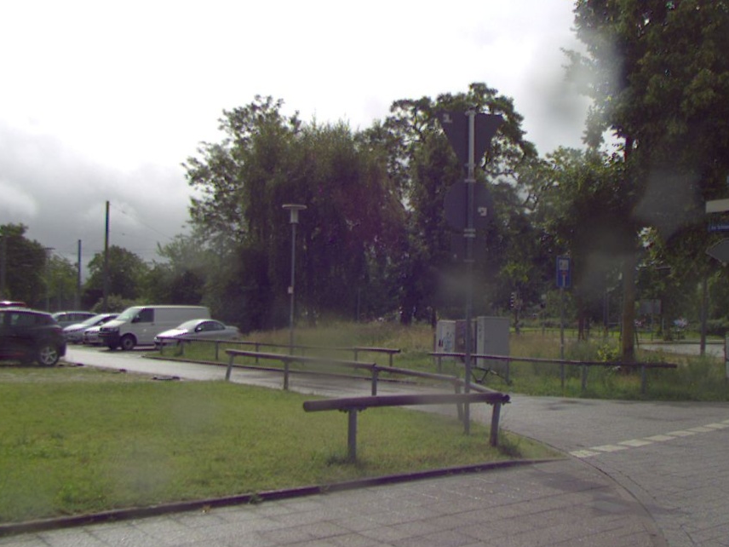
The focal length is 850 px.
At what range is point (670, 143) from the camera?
19.2m

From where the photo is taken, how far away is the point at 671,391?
17.1 m

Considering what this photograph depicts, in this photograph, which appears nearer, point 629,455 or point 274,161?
point 629,455

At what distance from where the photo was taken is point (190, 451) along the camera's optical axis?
24.7 feet

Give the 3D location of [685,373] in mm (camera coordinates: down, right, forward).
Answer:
(2175, 7183, 19053)

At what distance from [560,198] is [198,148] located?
116 feet

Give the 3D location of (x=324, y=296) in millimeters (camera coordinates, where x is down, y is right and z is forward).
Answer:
(1054, -1948, 40850)

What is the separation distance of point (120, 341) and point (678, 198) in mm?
24803

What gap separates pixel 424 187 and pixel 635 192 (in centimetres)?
1933

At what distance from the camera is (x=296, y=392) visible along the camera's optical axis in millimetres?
14518

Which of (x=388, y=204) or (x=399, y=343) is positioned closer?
(x=399, y=343)

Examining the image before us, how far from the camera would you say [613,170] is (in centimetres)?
2011

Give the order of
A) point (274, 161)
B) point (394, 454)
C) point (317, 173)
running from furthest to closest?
1. point (274, 161)
2. point (317, 173)
3. point (394, 454)

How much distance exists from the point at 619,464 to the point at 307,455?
3174 millimetres

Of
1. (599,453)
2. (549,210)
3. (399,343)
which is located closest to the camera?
(599,453)

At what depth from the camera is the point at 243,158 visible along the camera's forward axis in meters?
40.4

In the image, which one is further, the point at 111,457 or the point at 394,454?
the point at 394,454

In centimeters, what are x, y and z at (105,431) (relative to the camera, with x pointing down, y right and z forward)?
(157, -269, 863)

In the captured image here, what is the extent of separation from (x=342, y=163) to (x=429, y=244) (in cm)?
552

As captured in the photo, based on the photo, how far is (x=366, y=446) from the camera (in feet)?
27.0

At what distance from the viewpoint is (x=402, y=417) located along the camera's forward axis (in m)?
11.0

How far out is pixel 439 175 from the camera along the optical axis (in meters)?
39.0

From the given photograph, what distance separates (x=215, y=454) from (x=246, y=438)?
1035mm
